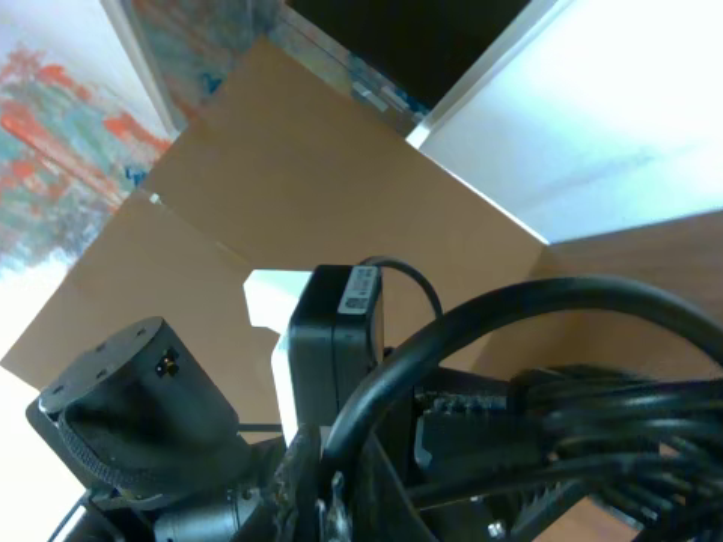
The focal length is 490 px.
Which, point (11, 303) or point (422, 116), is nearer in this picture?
point (422, 116)

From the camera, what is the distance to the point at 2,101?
2.25m

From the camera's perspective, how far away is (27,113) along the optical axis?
227.3 centimetres

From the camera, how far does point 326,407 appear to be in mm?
157

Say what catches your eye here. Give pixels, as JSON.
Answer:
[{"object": "single strand", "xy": [544, 307]}]

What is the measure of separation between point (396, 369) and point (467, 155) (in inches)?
36.66

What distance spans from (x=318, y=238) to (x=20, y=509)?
2.14 metres

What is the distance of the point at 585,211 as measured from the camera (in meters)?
0.90

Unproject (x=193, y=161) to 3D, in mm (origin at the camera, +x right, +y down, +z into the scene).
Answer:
(-325, -211, 931)

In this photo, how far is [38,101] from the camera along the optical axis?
228.5 centimetres

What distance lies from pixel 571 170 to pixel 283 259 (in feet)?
1.76

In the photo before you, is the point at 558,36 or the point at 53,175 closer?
the point at 558,36

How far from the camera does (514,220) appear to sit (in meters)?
1.08

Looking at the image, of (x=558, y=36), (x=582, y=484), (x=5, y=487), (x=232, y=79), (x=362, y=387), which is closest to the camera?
(x=362, y=387)

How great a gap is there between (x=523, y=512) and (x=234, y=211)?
0.84 m

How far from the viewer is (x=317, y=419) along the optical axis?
0.526 ft

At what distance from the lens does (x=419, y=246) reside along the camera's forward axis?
1025mm

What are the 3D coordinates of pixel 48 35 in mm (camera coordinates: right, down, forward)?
(-1363, -1028, 2059)
